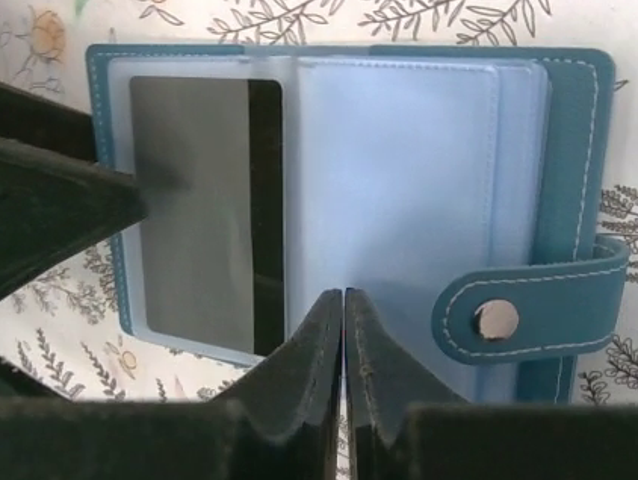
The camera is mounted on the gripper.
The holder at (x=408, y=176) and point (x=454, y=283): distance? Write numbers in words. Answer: four centimetres
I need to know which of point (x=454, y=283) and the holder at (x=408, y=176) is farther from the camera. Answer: the holder at (x=408, y=176)
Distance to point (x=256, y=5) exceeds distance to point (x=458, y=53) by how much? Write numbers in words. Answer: three centimetres
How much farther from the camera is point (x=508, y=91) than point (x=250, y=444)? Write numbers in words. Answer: nine centimetres
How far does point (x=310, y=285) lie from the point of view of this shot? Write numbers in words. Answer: seventeen centimetres
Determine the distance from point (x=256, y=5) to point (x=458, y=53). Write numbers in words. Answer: seven centimetres
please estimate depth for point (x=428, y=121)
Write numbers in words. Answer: fourteen centimetres
